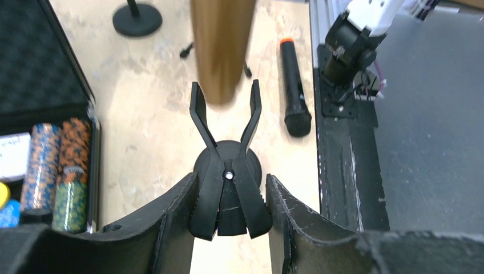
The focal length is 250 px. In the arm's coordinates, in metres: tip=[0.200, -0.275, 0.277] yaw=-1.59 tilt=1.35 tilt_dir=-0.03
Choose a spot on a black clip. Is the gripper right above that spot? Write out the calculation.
Black clip: pixel (230, 208)
Where the gripper would land: (232, 179)
Offset right in the picture ≈ 0.000 m
Offset up in the picture ≈ -0.023 m
Picture right, in the arm's axes = (cos(yaw), sin(yaw)) = (cos(-1.59), sin(-1.59)) = (-0.019, -1.000)
Picture up, in the arm's axes = (-sin(yaw), cos(yaw)) = (1.000, -0.019)
Move = offset right × picture right + offset up × picture up = 0.000 × (-0.019, -1.000) + (-0.023) × (1.000, -0.019) = (-0.023, 0.000) m
New position = tip + move = (0.200, -0.275) + (-0.023, 0.000) = (0.177, -0.275) m
Distance to move = √((-0.023)² + 0.000²) = 0.023 m
Lined up (within 0.02 m)? 0.023 ≥ 0.02, so no
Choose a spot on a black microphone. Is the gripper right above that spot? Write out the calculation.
Black microphone: pixel (298, 117)
Where the gripper would land: (232, 179)
Offset right in the picture ≈ 0.112 m
Offset up in the picture ≈ 0.196 m
Picture right, in the arm's axes = (cos(yaw), sin(yaw)) = (cos(-1.59), sin(-1.59)) = (-0.019, -1.000)
Picture up, in the arm's axes = (-sin(yaw), cos(yaw)) = (1.000, -0.019)
Move = offset right × picture right + offset up × picture up = 0.112 × (-0.019, -1.000) + 0.196 × (1.000, -0.019) = (0.194, -0.116) m
New position = tip + move = (0.200, -0.275) + (0.194, -0.116) = (0.394, -0.391) m
Distance to move = √(0.194² + (-0.116)²) = 0.226 m
Lined up (within 0.02 m)? 0.226 ≥ 0.02, so no
